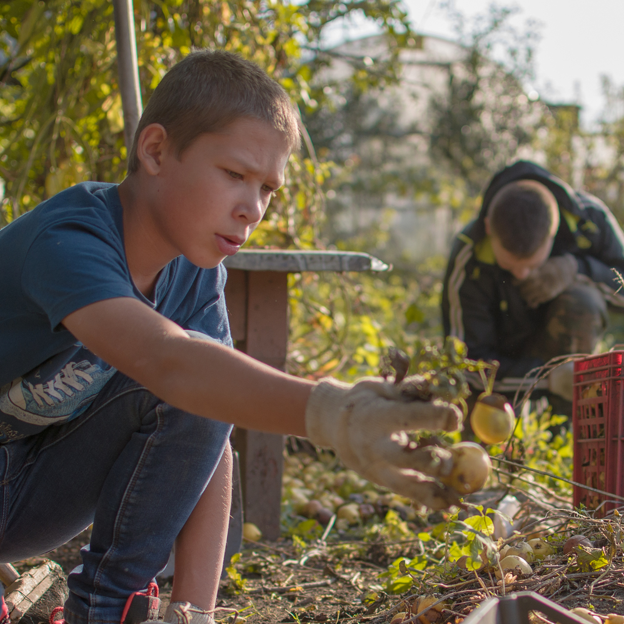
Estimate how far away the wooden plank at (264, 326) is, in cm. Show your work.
Edge pixels: (269, 271), (264, 363)
True size ≈ 27.4 cm
Size in the image = sqrt((269 - 264)^2 + (363 - 271)^2) = 92 px
Focal length ≈ 890 px
Distance = focal length * true size / size in the image = 890 * 27.4 / 92 = 265.1 cm
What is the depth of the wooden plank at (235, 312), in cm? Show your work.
Edge pixels: (236, 269), (235, 347)
True size ≈ 23.2 cm
Size in the image = sqrt((236 - 235)^2 + (347 - 269)^2) = 78 px
Distance = focal length * true size / size in the image = 890 * 23.2 / 78 = 264.7 cm
